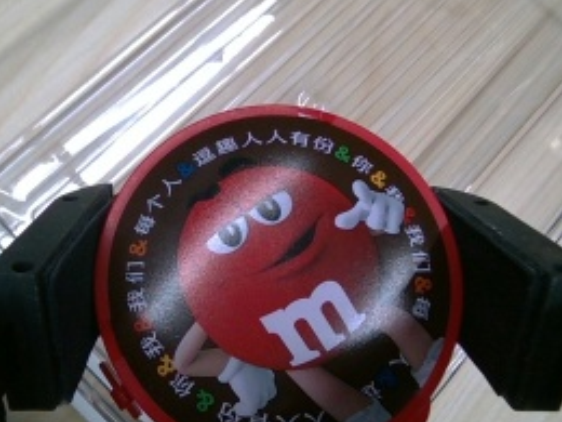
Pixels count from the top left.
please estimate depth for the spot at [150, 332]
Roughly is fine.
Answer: 3 inches
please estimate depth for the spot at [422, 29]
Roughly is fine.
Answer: 9 inches
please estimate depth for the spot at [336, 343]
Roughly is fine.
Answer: 3 inches
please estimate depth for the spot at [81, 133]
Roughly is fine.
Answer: 8 inches
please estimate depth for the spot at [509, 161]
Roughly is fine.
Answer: 9 inches
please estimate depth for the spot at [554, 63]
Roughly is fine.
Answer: 9 inches
